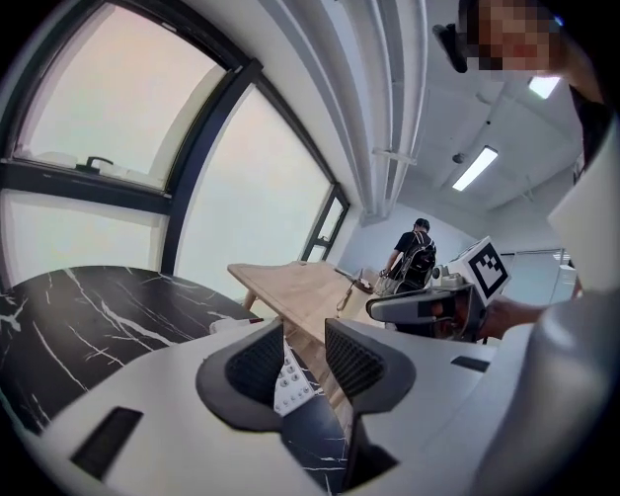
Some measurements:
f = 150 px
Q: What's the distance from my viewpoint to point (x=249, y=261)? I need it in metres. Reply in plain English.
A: It's roughly 1.26 m from the lens.
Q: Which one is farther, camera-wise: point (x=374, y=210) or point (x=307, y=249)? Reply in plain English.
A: I'd go with point (x=374, y=210).
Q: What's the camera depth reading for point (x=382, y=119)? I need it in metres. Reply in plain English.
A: Point (x=382, y=119) sits about 0.81 m away.
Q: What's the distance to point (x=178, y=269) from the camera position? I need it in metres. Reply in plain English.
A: Around 0.73 m.
